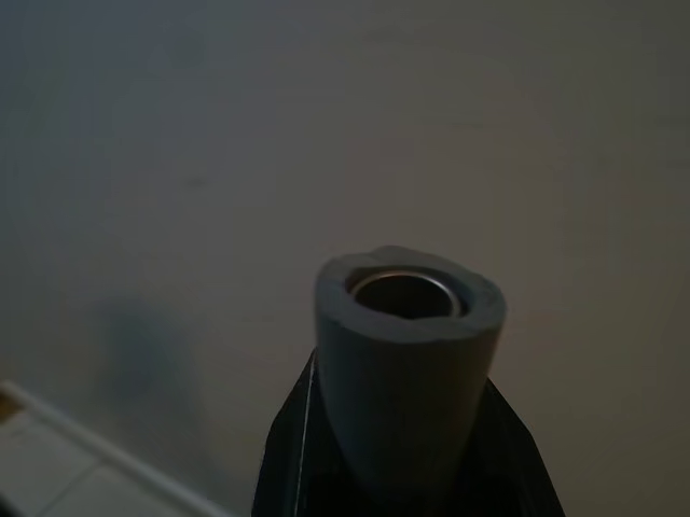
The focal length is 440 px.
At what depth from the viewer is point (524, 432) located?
7.3 centimetres

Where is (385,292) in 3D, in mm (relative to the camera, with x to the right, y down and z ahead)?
(7, 6, 72)

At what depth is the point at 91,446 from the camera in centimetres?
97.7

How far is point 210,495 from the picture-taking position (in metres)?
0.754

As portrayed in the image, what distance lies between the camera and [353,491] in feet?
0.213

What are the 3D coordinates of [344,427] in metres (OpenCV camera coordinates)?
(0.000, 0.026, 0.065)

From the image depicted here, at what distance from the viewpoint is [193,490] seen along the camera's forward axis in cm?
78.8

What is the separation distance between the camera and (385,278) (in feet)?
0.240

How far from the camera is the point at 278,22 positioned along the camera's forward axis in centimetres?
24.9

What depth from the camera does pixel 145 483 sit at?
88.0cm

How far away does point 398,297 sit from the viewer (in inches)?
2.89
